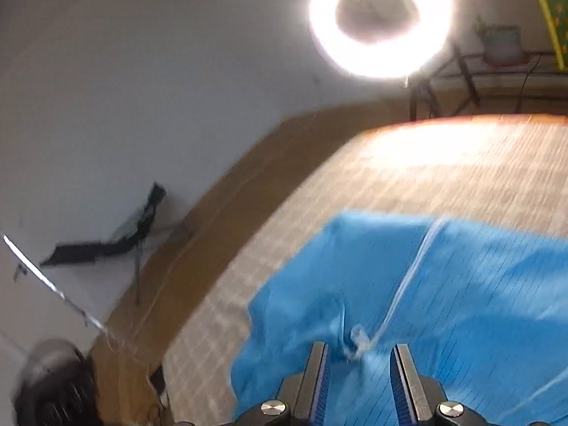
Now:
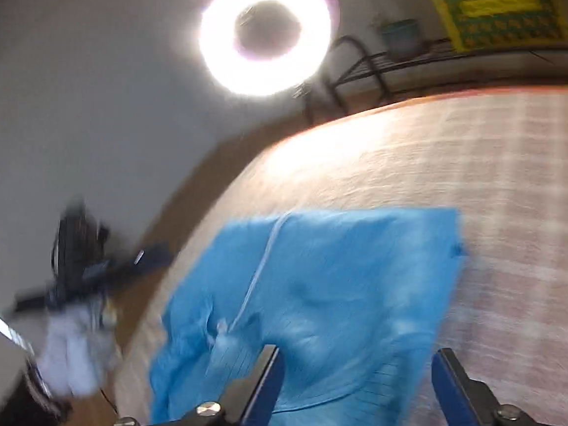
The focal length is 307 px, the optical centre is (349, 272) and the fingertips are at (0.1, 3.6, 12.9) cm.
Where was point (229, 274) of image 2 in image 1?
[358, 273]
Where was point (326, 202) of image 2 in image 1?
[467, 213]
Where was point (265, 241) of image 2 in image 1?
[414, 246]
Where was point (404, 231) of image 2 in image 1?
out of view
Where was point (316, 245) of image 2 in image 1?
[488, 263]
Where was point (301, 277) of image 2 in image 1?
[471, 295]
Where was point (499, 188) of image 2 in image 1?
out of view
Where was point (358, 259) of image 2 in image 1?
[541, 288]
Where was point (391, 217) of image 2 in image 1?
out of view
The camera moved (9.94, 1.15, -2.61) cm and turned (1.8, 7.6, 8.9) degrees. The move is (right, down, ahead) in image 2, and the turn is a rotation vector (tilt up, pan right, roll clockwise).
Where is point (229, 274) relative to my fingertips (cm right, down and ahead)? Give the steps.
Same point in image 1: (358, 273)
Lens distortion: too large to triangulate
Depth: about 31.1 cm
Right of the camera: about -12.9 cm
Down from the camera: about 0.2 cm
From the fingertips = (right, down, depth) - fingertips = (-12.9, 0.2, 31.1) - (0.1, 3.6, 12.9) = (-13.0, -3.4, 18.2) cm
Between the fingers? no
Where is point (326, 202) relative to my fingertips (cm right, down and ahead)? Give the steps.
Same point in image 1: (467, 213)
Lens distortion: too large to triangulate
Depth: about 34.1 cm
Right of the camera = (x - centre x) * depth / focal length = (326 - 349) * 34.1 / 307 = -2.6 cm
Down from the camera = (y - centre y) * depth / focal length = (202 - 272) * 34.1 / 307 = -7.8 cm
From the fingertips = (right, down, depth) - fingertips = (-2.6, -7.8, 34.1) - (0.1, 3.6, 12.9) = (-2.7, -11.4, 21.2) cm
Between the fingers? no
